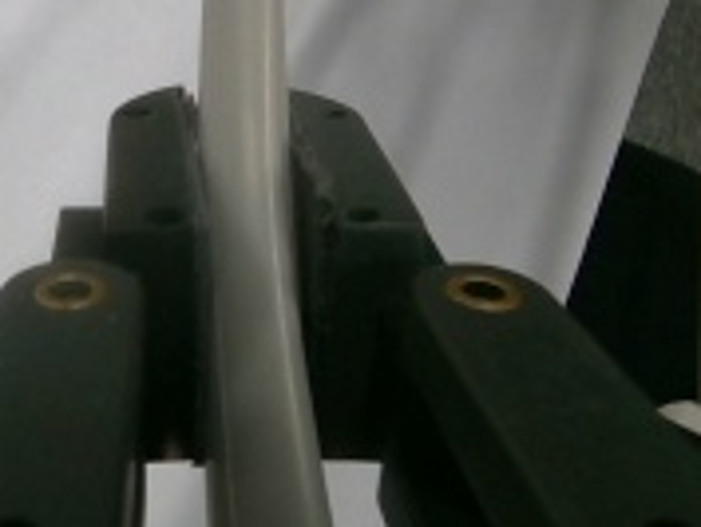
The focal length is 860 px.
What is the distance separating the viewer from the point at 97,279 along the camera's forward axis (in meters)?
0.079

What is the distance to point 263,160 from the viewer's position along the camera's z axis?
3.81 inches

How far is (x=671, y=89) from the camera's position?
1.313m

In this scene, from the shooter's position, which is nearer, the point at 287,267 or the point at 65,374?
the point at 65,374

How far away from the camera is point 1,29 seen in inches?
9.71

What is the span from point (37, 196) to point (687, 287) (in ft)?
0.899

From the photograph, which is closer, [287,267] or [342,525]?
[287,267]

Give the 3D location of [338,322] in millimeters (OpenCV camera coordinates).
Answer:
(-2, 6, 90)

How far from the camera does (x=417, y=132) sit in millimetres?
290

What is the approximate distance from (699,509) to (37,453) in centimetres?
4.5

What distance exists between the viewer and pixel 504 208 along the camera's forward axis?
11.49 inches

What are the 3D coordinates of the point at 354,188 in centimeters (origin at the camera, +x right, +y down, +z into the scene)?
(0.0, -0.8, 9.6)

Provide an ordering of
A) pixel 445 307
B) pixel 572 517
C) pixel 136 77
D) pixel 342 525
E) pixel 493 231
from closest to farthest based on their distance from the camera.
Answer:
pixel 572 517 → pixel 445 307 → pixel 342 525 → pixel 136 77 → pixel 493 231

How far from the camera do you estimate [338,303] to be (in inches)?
3.52

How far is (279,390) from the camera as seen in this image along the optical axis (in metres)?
0.084

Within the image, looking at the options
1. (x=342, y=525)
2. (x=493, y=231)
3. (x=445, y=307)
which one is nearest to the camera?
(x=445, y=307)

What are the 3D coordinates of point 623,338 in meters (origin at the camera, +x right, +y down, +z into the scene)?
(0.107, 0.030, 0.377)

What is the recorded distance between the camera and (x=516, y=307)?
8.3cm

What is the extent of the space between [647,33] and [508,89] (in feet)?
0.232

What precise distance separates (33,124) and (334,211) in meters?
0.178

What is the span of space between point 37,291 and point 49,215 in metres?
0.166

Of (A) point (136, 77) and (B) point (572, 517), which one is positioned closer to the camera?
(B) point (572, 517)

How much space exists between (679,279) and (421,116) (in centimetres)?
15.5
